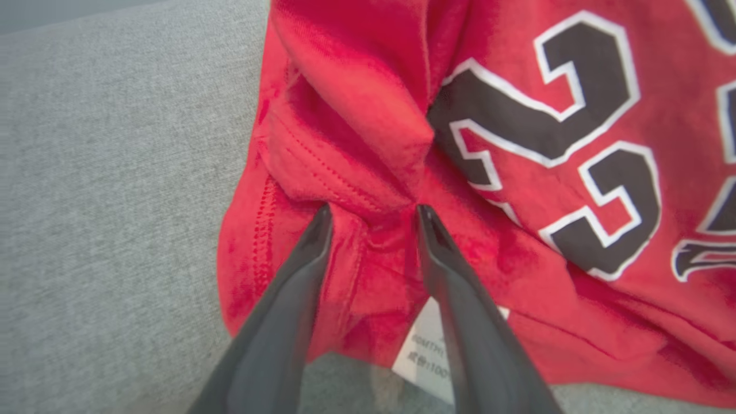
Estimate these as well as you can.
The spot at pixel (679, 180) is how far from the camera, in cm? 9.1 centimetres
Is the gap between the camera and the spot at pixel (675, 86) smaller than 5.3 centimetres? no
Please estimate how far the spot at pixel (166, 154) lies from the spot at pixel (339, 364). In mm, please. 109 millimetres
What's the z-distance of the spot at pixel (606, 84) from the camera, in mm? 83 millimetres
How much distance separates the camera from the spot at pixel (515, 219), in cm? 9.8 centimetres
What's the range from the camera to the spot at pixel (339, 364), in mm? 93 millimetres
